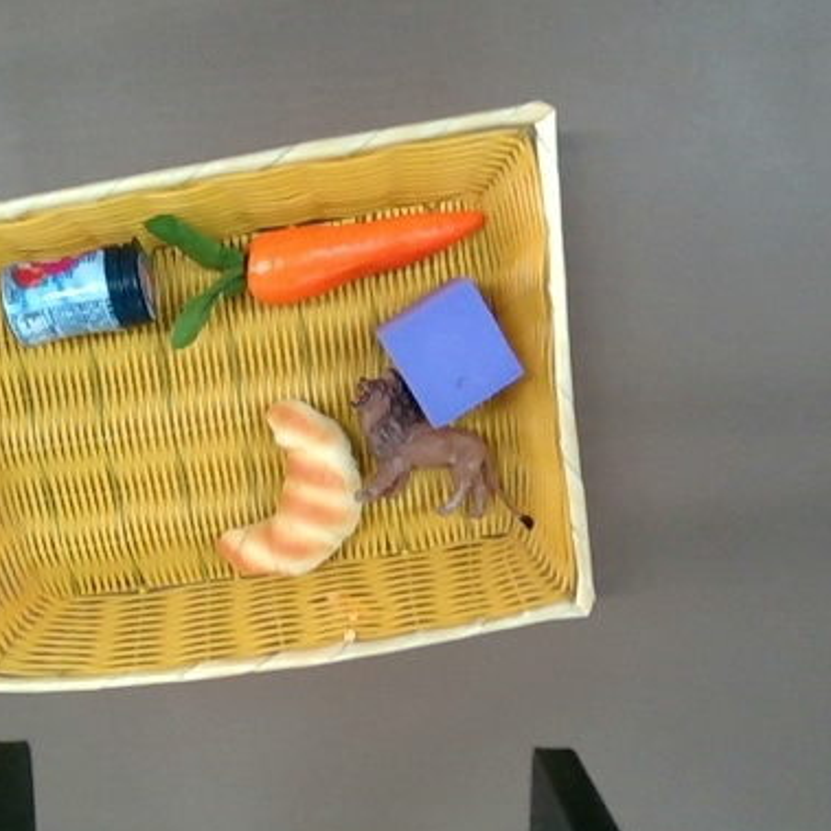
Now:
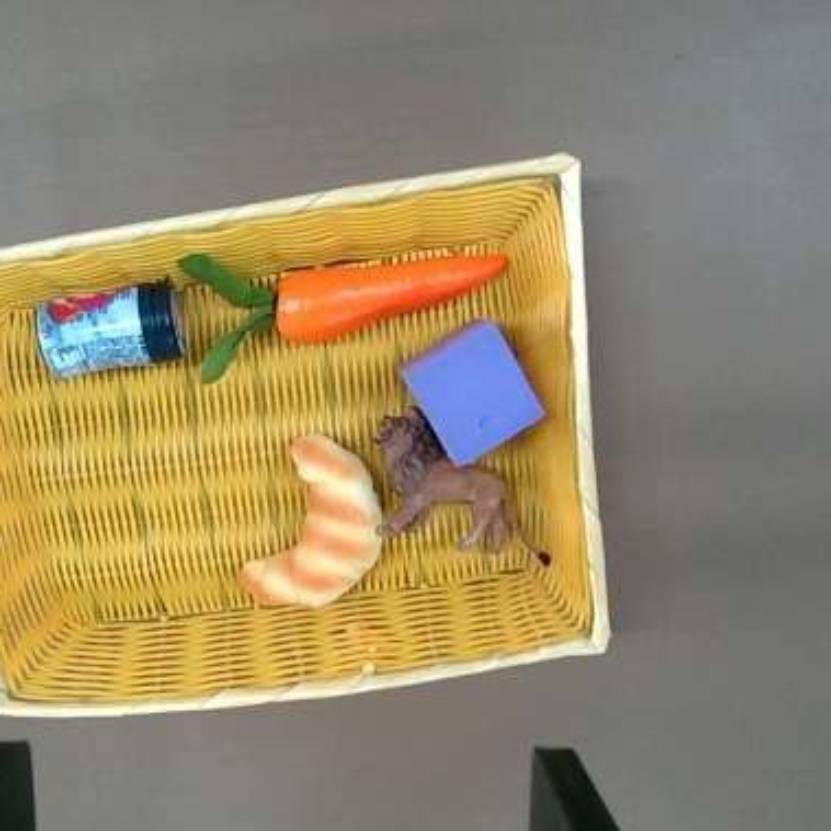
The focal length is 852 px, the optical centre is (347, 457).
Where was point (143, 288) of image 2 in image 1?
[110, 250]
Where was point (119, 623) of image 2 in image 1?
[97, 596]
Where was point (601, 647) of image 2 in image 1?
[586, 611]
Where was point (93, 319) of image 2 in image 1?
[58, 283]
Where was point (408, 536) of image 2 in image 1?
[389, 501]
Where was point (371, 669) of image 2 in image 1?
[352, 637]
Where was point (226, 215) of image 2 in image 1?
[192, 173]
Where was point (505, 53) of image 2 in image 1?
[478, 0]
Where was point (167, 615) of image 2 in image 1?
[146, 586]
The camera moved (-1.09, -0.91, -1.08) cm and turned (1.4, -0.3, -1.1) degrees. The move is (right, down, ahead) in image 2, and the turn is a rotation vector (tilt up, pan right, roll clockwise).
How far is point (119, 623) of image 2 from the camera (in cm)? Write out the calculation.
Same point in image 1: (97, 596)
Lens distortion: small
Corrected for the turn = (97, 596) rotated by (-1.4, 0.3, 1.1) degrees = (98, 612)
Parallax in x = 98 - 119 = -21 px
Pixels from centre = 98 - 347 = -249 px
Depth = (focal length * move right - pixels from centre * move ahead) / parallax = (852 * (-1.09) - (-249) * (-1.08)) / (-21) = (-928.68 - 268.92) / (-21) = -1197.6 / (-21) = 57.0 cm
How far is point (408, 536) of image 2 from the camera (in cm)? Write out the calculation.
Same point in image 1: (389, 501)
Lens distortion: small
Corrected for the turn = (389, 501) rotated by (-1.4, 0.3, 1.1) degrees = (392, 523)
Parallax in x = 392 - 408 = -16 px
Pixels from centre = 392 - 347 = 45 px
Depth = (focal length * move right - pixels from centre * move ahead) / parallax = (852 * (-1.09) - 45 * (-1.08)) / (-16) = (-928.68 - (-48.6)) / (-16) = -880.08 / (-16) = 55.0 cm
